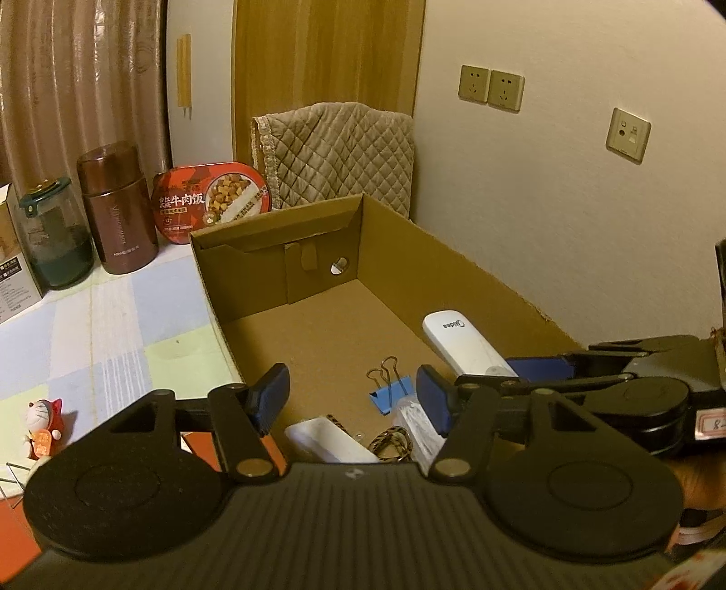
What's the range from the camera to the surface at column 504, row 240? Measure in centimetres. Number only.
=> 76.9
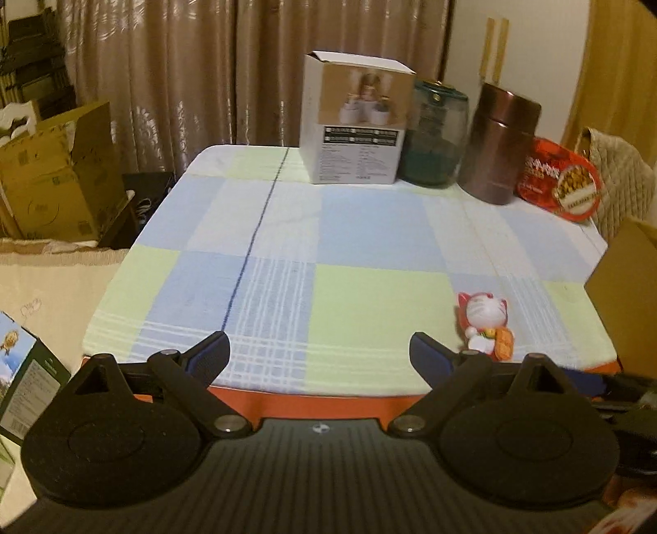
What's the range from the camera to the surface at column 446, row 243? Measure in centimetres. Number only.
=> 36.1
